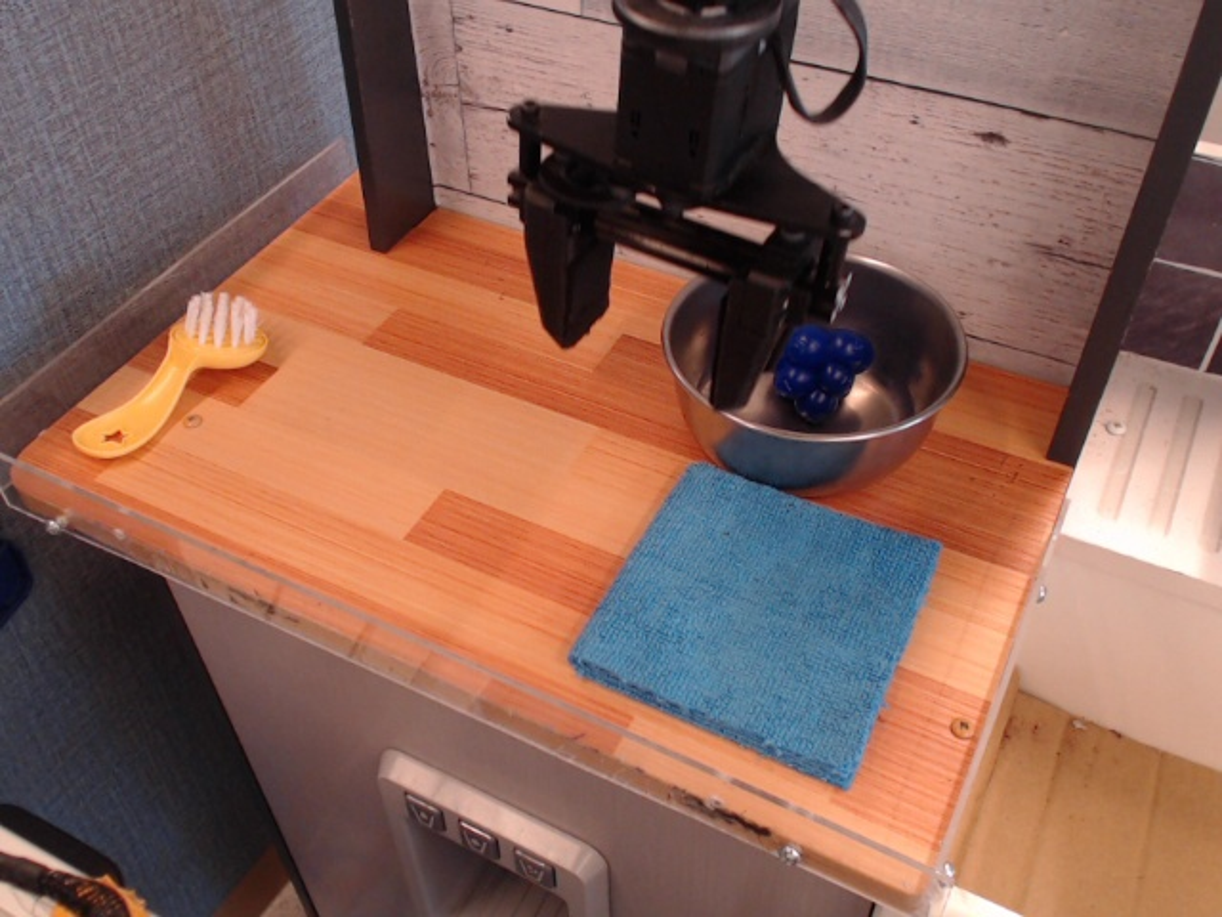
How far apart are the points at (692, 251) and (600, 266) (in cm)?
4.5
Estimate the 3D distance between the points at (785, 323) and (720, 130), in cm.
5.6
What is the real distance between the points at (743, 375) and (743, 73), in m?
0.080
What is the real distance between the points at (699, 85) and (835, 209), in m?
0.048
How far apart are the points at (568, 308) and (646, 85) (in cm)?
7.9
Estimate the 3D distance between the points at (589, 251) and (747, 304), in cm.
6.1
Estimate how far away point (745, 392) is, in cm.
32.3
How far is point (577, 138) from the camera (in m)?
0.310
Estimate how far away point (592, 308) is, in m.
0.357
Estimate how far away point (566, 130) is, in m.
0.312
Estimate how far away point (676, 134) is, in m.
0.285
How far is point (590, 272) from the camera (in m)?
0.345
